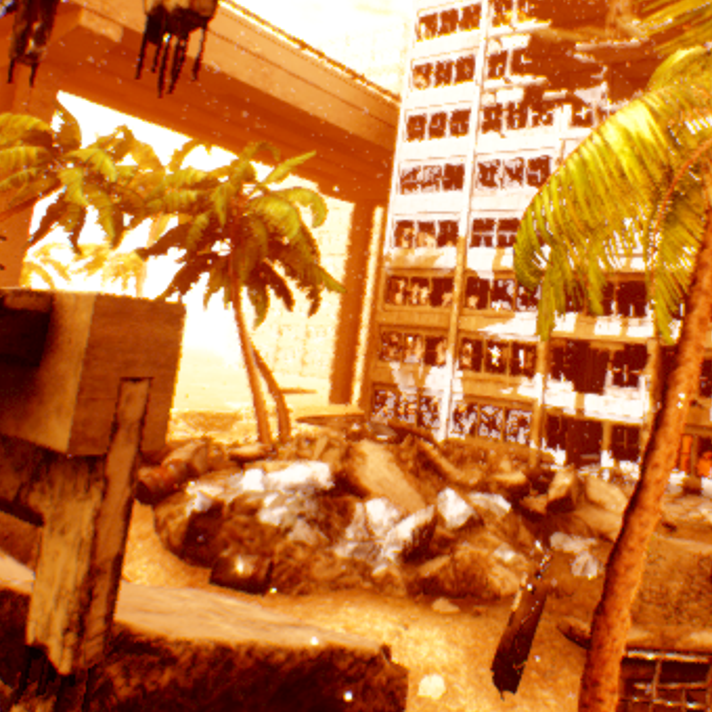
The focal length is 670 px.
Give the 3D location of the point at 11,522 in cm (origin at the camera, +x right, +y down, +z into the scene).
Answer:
(-457, 214, 1082)

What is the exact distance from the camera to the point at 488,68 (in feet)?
107

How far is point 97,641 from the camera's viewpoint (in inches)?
134

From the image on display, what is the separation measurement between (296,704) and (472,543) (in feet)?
29.1

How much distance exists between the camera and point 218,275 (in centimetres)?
3083

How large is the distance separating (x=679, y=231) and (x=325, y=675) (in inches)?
214

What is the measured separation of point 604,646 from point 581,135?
26562 mm

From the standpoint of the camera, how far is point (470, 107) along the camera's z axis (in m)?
33.1

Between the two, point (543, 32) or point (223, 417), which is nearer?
point (543, 32)

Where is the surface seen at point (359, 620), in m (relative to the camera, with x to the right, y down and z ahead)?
(0.18, 3.56, 10.16)

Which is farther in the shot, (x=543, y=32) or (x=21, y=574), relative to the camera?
(x=543, y=32)

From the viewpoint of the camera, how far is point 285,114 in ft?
118

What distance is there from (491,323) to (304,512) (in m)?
20.1

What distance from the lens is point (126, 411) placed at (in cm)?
333

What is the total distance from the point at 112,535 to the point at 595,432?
33843mm

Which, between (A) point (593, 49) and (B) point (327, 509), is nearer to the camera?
(B) point (327, 509)

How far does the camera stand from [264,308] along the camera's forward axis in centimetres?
2804

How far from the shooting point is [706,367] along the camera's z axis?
32298 millimetres

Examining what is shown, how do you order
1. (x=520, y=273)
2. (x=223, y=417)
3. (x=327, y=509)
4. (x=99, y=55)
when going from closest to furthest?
1. (x=520, y=273)
2. (x=327, y=509)
3. (x=99, y=55)
4. (x=223, y=417)

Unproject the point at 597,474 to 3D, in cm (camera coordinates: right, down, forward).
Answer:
(968, 459, 2626)

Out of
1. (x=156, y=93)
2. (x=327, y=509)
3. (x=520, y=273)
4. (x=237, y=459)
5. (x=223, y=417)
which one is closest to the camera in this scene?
(x=520, y=273)

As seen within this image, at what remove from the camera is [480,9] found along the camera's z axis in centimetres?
3487

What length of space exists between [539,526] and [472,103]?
24270 mm
